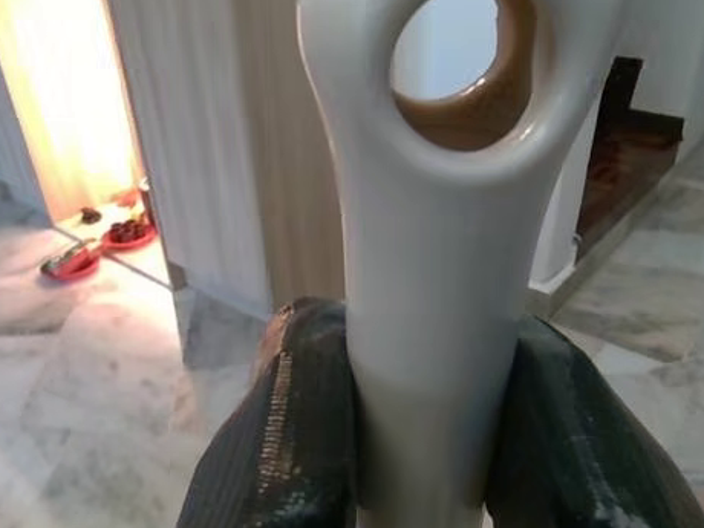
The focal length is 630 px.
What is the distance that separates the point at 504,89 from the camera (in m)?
0.069

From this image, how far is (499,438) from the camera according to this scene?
78 millimetres

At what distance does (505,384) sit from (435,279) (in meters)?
0.020

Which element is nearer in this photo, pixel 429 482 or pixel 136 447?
pixel 429 482

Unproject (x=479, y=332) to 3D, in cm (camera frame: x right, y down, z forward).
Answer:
(1.4, 0.7, 6.7)

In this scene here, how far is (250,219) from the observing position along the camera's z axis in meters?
1.219

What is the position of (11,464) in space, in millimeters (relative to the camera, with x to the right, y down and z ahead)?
(-576, 340, 1056)

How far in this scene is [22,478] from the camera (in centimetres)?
102.9

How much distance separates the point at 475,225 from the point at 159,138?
1.334m

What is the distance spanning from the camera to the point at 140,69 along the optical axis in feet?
4.090

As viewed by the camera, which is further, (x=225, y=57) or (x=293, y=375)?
(x=225, y=57)

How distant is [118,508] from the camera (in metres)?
0.970

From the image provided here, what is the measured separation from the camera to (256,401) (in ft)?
0.233

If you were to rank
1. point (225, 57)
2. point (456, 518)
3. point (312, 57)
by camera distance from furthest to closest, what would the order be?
point (225, 57) > point (456, 518) > point (312, 57)

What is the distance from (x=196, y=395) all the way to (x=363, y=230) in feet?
3.909

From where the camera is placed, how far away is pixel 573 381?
2.76 inches

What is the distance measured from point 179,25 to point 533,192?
117.0cm

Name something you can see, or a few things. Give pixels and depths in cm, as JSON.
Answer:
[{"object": "cream broom handle", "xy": [443, 305], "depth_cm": 6.4}]
